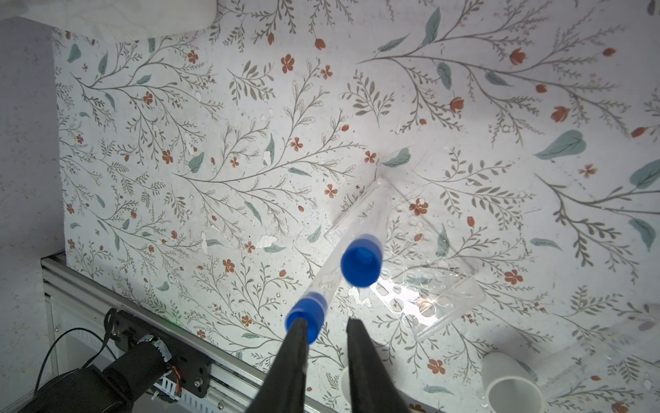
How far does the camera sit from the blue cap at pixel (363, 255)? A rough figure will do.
9 centimetres
